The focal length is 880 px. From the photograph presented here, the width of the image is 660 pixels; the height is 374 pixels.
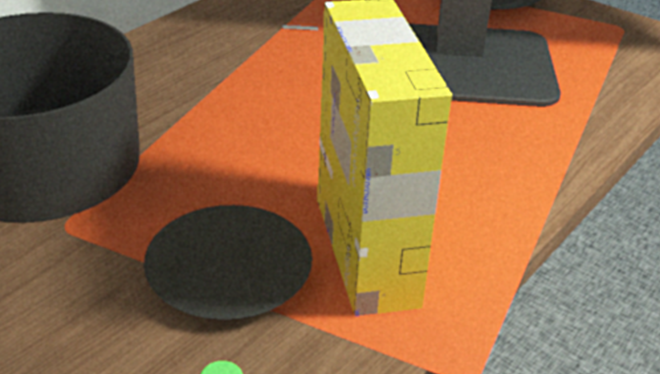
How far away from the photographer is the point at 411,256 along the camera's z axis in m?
0.693

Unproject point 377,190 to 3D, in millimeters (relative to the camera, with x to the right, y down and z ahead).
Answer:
(34, 2, 645)

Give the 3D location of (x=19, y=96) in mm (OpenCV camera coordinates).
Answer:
(-331, -96, 922)

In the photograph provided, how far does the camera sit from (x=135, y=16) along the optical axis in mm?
1321

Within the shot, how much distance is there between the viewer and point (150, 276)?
72.4cm

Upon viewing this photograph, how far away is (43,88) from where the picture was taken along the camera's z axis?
3.040 feet

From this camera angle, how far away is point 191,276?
74.4 cm

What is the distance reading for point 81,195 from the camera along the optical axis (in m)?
0.800

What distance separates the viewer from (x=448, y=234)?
0.808 metres

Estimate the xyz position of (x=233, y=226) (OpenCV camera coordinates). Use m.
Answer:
(-0.086, 0.035, 0.790)

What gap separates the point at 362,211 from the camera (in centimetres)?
65.6

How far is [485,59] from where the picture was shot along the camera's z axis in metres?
1.049
